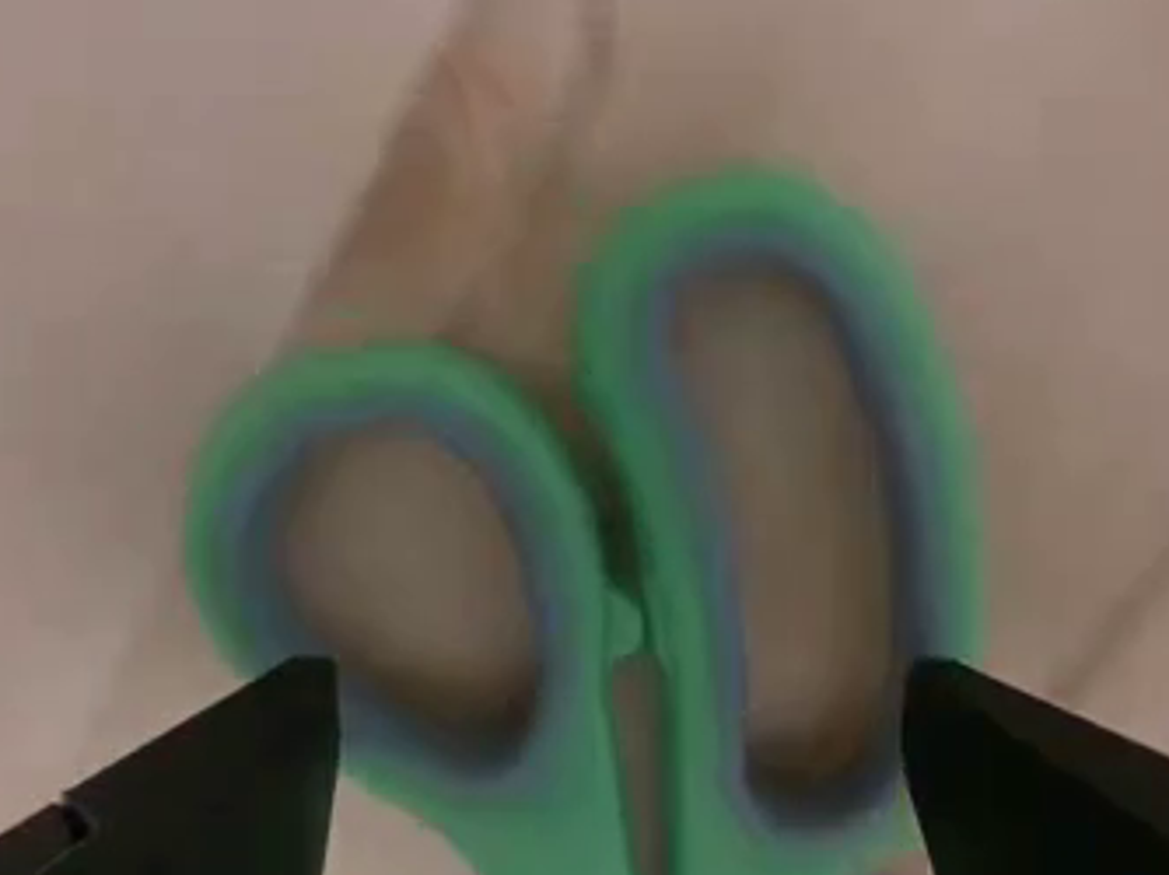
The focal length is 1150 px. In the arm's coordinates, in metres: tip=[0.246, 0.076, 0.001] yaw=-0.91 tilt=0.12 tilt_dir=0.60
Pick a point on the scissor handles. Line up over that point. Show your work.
Scissor handles: pixel (589, 586)
Where the gripper would land: (629, 669)
Offset right in the image ≈ -0.004 m
Offset up in the image ≈ 0.009 m
Image right, in the arm's axes = (cos(yaw), sin(yaw)) = (cos(-0.91), sin(-0.91)) = (0.614, -0.790)
Image up, in the arm's axes = (-sin(yaw), cos(yaw)) = (0.790, 0.614)
Move = offset right × image right + offset up × image up = -0.004 × (0.614, -0.790) + 0.009 × (0.790, 0.614) = (0.005, 0.009) m
Target = tip + move = (0.246, 0.076) + (0.005, 0.009) = (0.251, 0.085) m
Distance to move = √(0.005² + 0.009²) = 0.010 m
Lined up before the move (within 0.02 m)? 0.010 < 0.02, so yes
